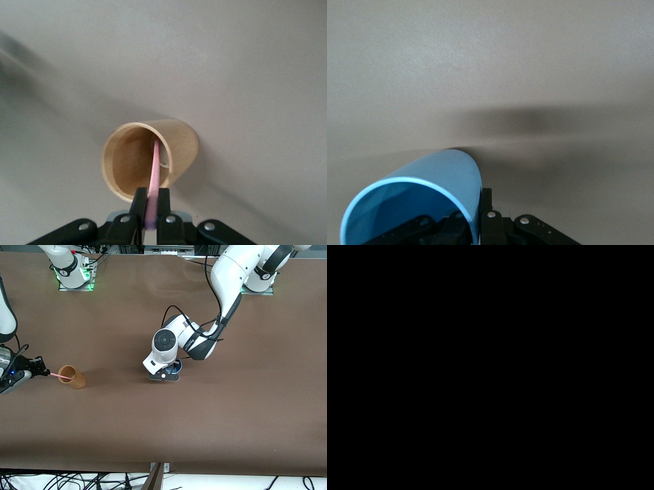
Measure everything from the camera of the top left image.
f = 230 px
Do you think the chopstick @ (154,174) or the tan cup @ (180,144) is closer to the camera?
The chopstick

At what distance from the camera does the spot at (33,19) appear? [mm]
Around 433mm

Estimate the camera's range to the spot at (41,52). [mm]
Around 430mm

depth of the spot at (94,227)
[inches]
Around 4.5in

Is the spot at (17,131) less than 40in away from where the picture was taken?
Yes

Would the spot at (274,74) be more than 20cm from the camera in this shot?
Yes

